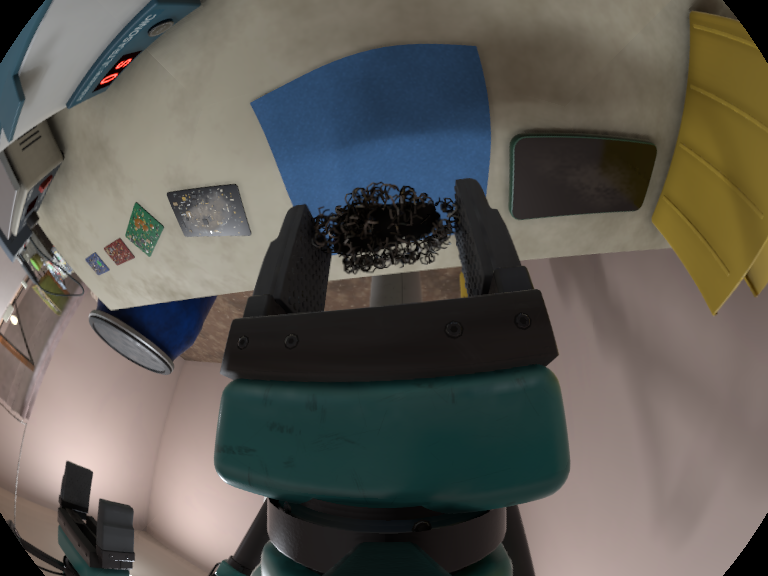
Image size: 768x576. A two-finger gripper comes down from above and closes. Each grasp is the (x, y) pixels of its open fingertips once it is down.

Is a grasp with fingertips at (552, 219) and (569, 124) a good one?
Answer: Yes

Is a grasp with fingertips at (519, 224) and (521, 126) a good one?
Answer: No

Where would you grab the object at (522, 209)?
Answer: [[579, 218], [596, 122]]

